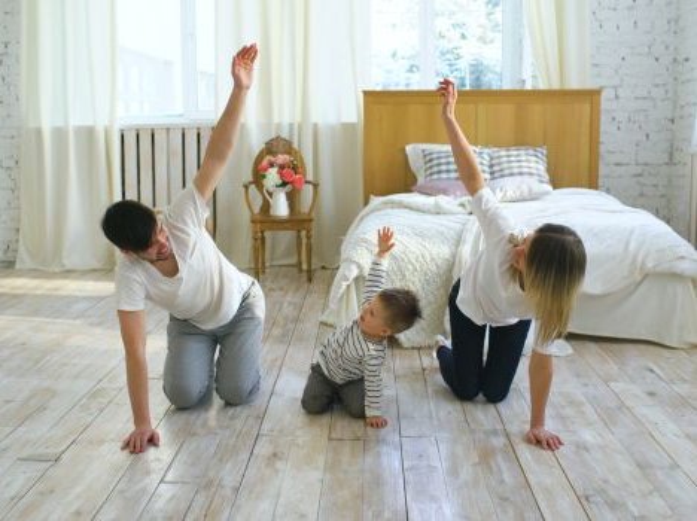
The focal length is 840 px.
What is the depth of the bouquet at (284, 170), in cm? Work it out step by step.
Endpoints: (258, 173), (303, 173)
True size ≈ 27.9 cm
Size in the image = 303 - 258 = 45 px
Depth = focal length * true size / size in the image = 840 * 27.9 / 45 = 520.8 cm
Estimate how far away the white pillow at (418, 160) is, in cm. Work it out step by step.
Endpoints: (404, 152), (451, 152)
True size ≈ 29.0 cm
Size in the image = 451 - 404 = 47 px
Depth = focal length * true size / size in the image = 840 * 29.0 / 47 = 518.3 cm
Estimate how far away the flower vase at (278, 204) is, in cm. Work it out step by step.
Endpoints: (276, 187), (276, 217)
True size ≈ 18.8 cm
Size in the image = 217 - 187 = 30 px
Depth = focal length * true size / size in the image = 840 * 18.8 / 30 = 526.4 cm
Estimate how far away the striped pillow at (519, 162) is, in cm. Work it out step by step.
Endpoints: (489, 163), (547, 164)
True size ≈ 34.8 cm
Size in the image = sqrt((547 - 489)^2 + (164 - 163)^2) = 58 px
Depth = focal length * true size / size in the image = 840 * 34.8 / 58 = 504.0 cm
